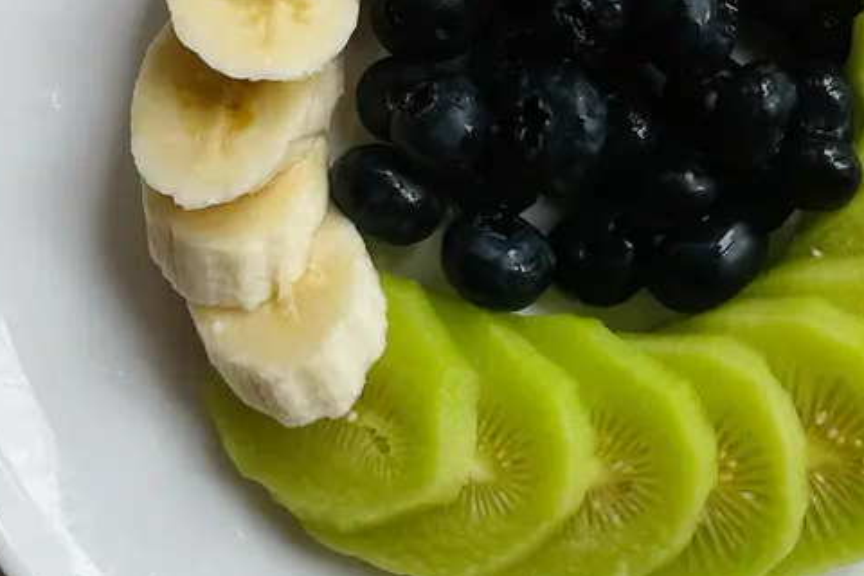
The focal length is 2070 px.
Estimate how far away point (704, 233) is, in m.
0.304
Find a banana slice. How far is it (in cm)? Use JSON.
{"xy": [305, 335], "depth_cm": 29.3}
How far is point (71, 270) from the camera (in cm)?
31.0
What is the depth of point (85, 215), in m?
0.313
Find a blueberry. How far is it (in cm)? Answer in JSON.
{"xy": [551, 126], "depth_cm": 30.1}
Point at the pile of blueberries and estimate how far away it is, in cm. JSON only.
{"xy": [602, 83], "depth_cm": 31.8}
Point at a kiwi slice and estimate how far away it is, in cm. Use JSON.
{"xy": [834, 423], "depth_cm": 29.7}
